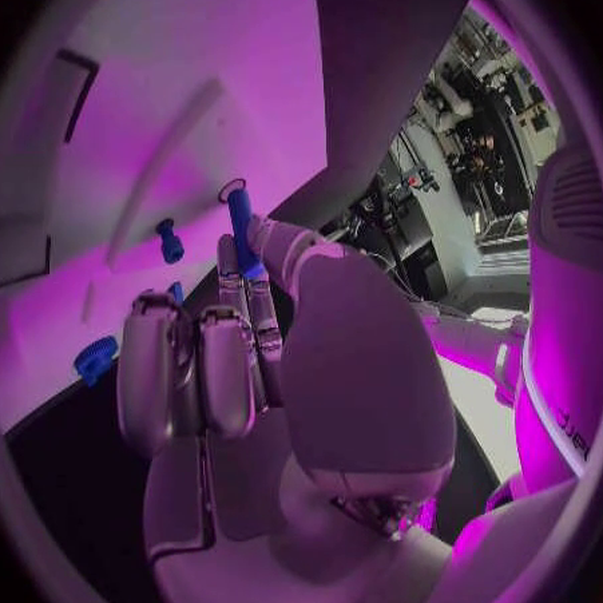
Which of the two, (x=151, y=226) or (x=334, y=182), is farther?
(x=334, y=182)

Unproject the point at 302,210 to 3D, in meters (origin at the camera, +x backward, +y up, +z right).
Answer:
(-0.300, 0.127, 0.003)

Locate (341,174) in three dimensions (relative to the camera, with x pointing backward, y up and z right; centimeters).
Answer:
(-25.6, 16.2, 6.4)

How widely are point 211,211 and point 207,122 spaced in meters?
0.07

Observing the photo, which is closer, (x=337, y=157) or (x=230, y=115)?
(x=230, y=115)

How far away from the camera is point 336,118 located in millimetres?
120

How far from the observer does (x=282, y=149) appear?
0.390 feet

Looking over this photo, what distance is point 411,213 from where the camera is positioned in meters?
1.14

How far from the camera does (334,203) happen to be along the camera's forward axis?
1.352ft

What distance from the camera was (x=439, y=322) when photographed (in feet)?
1.28

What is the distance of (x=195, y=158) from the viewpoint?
72mm

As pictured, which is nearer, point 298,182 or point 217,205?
point 217,205

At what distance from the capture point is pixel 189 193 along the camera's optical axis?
87 mm

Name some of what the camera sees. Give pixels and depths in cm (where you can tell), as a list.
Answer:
- blue gear (95,358)
- white task board (183,100)
- slim blue pin (238,226): 11.2 cm

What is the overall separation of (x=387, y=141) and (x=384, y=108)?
0.11 metres

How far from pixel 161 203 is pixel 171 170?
1.9cm

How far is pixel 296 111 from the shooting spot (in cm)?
9.2

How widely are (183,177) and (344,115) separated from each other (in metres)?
0.14
